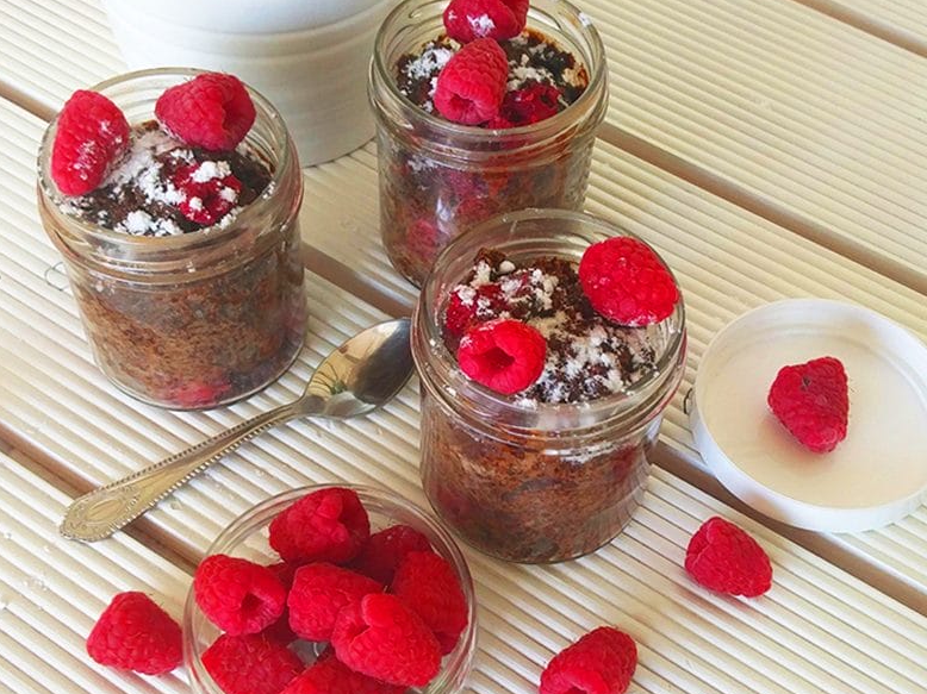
- the glass mason jar at (535, 444) aperture needed (cm): 6.4
- the glass mason jar at (535, 444) estimated length (cm): 9.1
- the glass mason jar at (535, 444) depth from viewpoint (cm): 51.1
